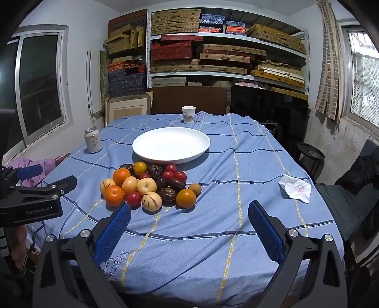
- Please tell me whether the crumpled tissue at (295, 187) or the empty white plate at (171, 145) is farther from the camera. Tell me briefly.
- The farther one is the empty white plate.
- Please tell me whether the paper cup at (188, 114) or the drink can at (93, 140) is farther from the camera. Tell me briefly.
- The farther one is the paper cup.
- Please tell me whether the spot at (108, 151) or the spot at (198, 109) is farther from the camera. Tell me briefly.
- The farther one is the spot at (198, 109).
- Please tell me whether the spot at (303, 196) or the spot at (107, 83) is farther from the camera. Tell me briefly.
- The farther one is the spot at (107, 83).
- Report the depth value at the spot at (195, 54). Answer in mm. Tell me briefly.
- The depth is 1308 mm.
- How distant is the spot at (108, 151) from the drink can at (93, 140)? Answer in mm. Tell me briefly.
- Somewhere around 77 mm.
